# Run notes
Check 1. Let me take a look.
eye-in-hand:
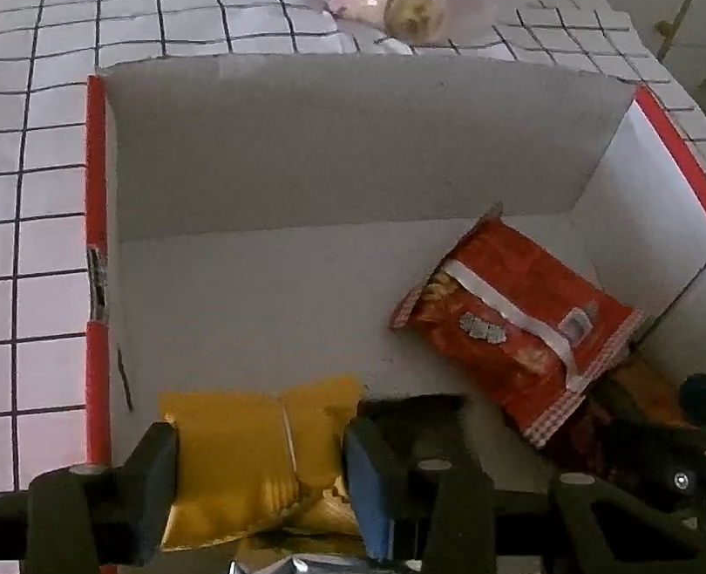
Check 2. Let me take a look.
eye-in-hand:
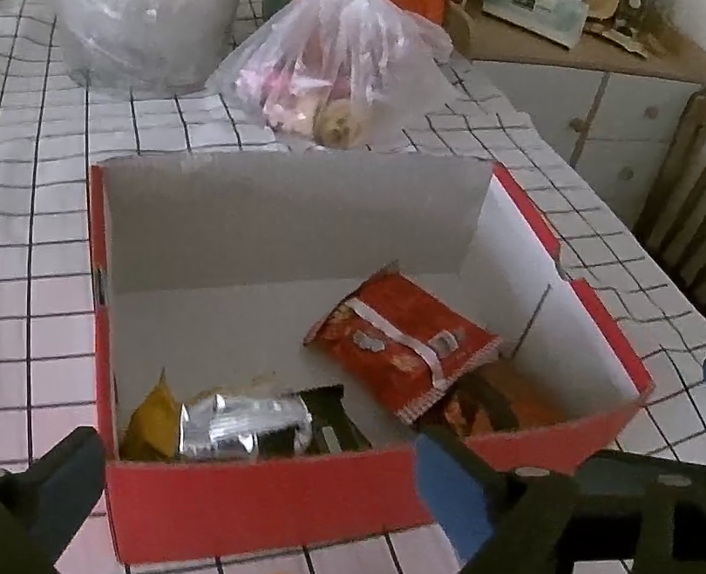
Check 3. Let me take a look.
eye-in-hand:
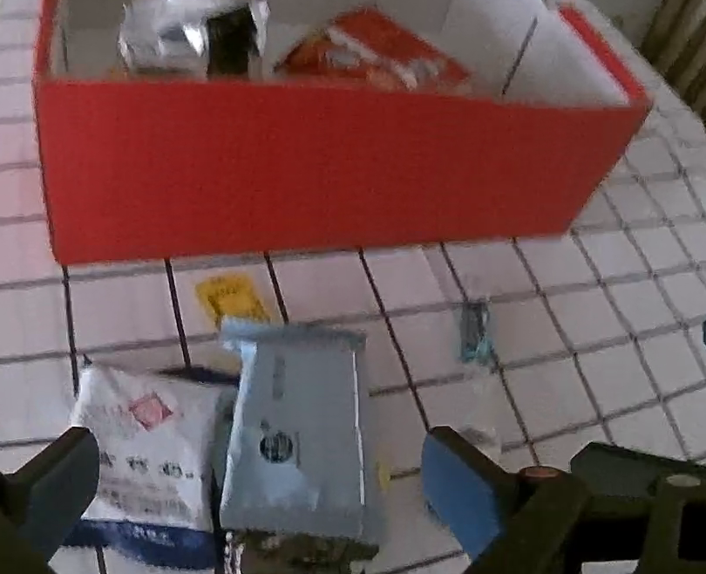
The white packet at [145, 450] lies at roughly 22.0 centimeters from the camera.
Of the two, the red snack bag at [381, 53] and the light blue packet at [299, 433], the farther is the red snack bag.
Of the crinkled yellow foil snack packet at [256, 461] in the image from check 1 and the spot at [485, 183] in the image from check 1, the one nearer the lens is the crinkled yellow foil snack packet at [256, 461] in the image from check 1.
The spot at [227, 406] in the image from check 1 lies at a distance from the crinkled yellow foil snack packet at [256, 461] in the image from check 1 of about 1.4 centimeters.
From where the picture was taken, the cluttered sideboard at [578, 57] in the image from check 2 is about 95.2 centimeters away.
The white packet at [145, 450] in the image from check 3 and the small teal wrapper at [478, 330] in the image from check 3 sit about 16.0 centimeters from each other.
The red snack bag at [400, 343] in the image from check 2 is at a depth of 40.3 centimeters.
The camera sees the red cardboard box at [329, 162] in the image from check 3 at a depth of 25.8 centimeters.
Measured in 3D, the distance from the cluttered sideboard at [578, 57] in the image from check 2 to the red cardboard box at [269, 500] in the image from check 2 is 91.1 centimeters.
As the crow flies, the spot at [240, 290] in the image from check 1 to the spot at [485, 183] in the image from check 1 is 14.6 centimeters.
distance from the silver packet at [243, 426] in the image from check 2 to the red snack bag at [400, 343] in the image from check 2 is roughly 18.9 centimeters
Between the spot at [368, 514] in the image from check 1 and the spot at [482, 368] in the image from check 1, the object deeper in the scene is the spot at [482, 368] in the image from check 1.
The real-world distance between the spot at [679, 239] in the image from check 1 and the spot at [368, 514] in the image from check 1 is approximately 25.9 centimeters.
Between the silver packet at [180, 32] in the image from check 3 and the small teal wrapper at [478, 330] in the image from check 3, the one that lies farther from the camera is the small teal wrapper.
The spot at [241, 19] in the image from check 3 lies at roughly 19.3 centimeters from the camera.
